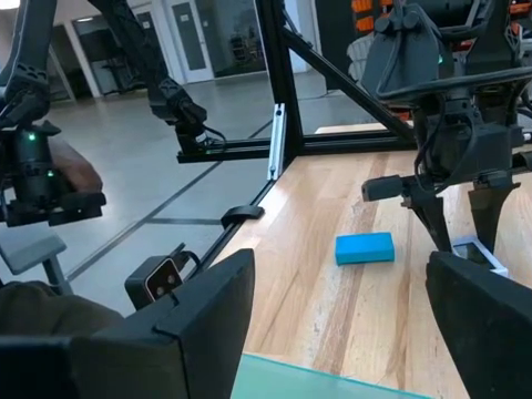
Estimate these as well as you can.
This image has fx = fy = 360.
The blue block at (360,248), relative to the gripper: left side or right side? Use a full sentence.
To bring the tool in line with the blue block at (360,248), nudge it right.
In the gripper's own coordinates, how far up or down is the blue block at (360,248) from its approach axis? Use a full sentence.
In the tool frame, the vertical correction needed to align with the blue block at (360,248) is 12.6 centimetres down.
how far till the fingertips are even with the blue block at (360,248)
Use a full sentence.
Projected onto the approach axis, the distance from the fingertips to the blue block at (360,248) comes to 24.5 centimetres.
